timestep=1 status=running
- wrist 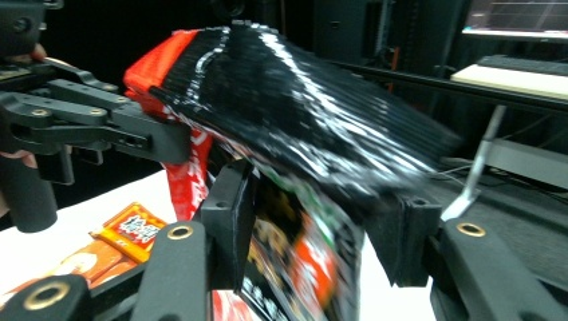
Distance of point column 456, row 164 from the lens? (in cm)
~192.9cm

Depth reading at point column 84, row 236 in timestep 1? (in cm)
~45.5cm

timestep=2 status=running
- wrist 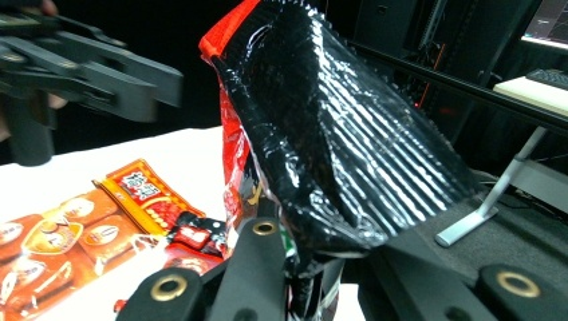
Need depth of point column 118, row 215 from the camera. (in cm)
~40.6cm

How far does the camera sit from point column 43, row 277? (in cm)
~31.9cm

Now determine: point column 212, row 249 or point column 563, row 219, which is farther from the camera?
Point column 563, row 219

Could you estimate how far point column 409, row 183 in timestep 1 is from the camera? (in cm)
~6.9cm

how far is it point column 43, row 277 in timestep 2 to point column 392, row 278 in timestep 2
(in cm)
~40.0cm

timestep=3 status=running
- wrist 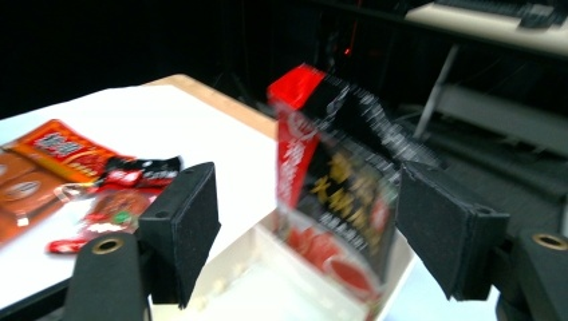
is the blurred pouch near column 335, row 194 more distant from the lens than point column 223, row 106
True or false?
False

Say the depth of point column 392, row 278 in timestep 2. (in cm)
~6.0cm

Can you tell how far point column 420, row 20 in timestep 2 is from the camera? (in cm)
~169.8cm

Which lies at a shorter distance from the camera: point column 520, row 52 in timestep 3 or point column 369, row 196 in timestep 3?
Point column 369, row 196 in timestep 3

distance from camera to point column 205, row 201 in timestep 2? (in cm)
~47.4cm

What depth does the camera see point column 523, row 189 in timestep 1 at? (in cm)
~171.2cm

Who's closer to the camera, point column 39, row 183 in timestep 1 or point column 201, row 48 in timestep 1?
Point column 201, row 48 in timestep 1

